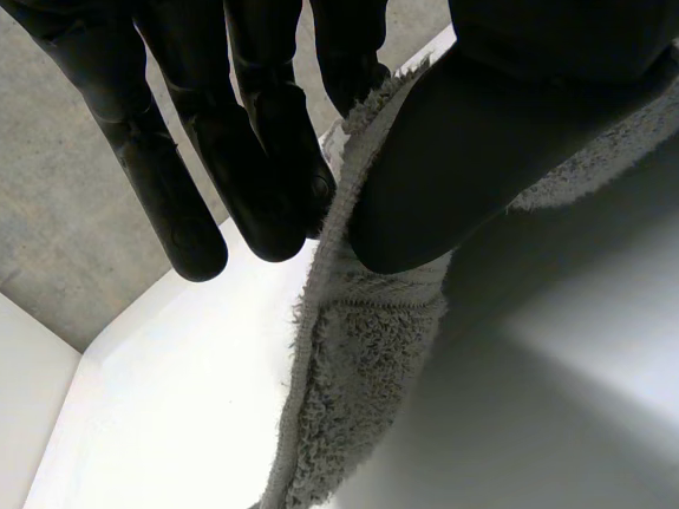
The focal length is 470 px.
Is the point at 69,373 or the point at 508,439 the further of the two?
the point at 69,373

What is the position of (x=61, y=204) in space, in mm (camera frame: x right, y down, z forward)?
(-372, -66, 613)

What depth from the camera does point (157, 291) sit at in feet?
2.04

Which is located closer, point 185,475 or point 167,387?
point 185,475

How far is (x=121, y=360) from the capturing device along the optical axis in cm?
50.1

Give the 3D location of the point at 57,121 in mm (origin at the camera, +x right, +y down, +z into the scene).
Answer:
(-362, -171, 588)

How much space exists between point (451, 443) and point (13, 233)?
0.65 metres

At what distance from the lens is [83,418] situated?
0.45 m

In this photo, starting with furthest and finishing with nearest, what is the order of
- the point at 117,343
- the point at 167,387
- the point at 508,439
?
the point at 117,343
the point at 167,387
the point at 508,439

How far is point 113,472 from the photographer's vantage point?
326 millimetres

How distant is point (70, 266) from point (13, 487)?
0.31 m

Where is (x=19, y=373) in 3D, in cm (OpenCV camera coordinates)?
(-36.9, 13.8, 51.9)

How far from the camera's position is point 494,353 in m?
0.19

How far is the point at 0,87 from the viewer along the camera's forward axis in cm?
56.0

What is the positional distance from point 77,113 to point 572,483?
0.66m

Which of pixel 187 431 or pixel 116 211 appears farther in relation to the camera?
pixel 116 211

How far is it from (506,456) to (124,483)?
26.7 centimetres

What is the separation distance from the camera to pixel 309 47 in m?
0.67

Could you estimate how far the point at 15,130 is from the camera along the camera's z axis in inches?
22.66

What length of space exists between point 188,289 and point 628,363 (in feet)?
1.50

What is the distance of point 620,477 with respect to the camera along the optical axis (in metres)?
0.14

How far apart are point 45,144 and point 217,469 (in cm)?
52.8

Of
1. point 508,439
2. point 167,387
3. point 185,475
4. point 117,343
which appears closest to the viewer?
point 508,439
